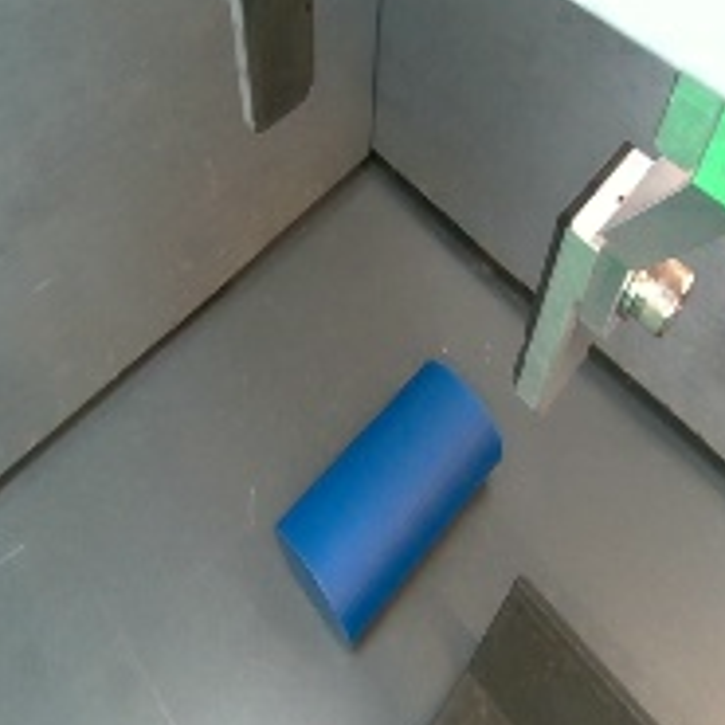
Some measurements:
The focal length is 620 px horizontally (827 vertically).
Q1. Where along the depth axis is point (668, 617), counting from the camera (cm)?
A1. 28.3

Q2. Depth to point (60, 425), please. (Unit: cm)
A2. 32.4

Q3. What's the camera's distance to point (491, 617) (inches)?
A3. 11.1

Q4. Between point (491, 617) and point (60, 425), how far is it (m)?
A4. 0.232

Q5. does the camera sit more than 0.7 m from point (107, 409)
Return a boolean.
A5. false

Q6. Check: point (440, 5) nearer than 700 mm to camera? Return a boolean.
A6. true

